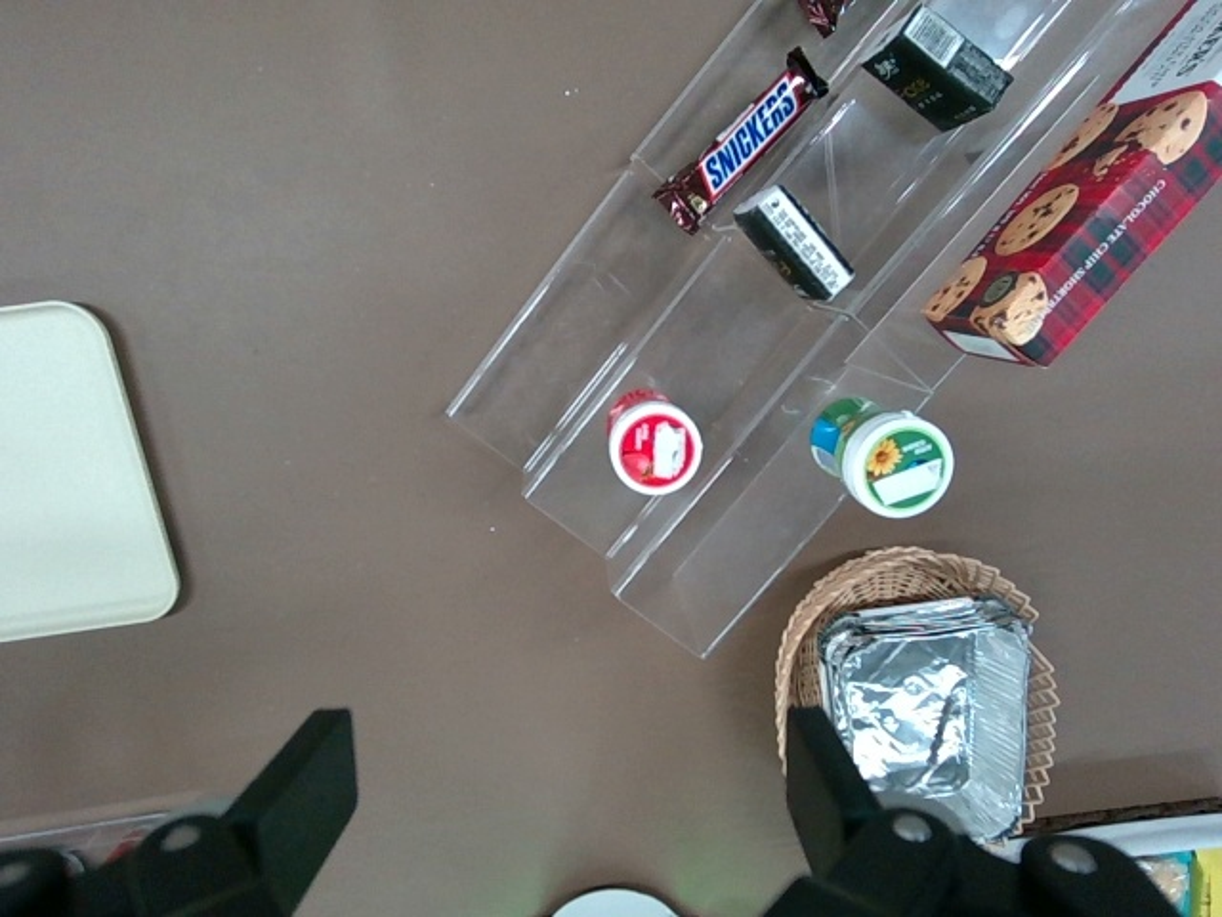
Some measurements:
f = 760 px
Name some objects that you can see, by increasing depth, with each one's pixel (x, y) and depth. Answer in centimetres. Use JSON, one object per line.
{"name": "white round lid", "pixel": [896, 465], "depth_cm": 37.5}
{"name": "white round lid", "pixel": [655, 449], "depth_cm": 40.0}
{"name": "small black box", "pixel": [774, 220], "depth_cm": 40.5}
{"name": "chocolate bar", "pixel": [694, 190], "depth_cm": 48.8}
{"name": "clear acrylic display stand", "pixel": [634, 300], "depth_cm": 58.5}
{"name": "foil container", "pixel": [928, 700], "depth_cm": 61.8}
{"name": "wicker basket", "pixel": [904, 575], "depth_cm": 62.5}

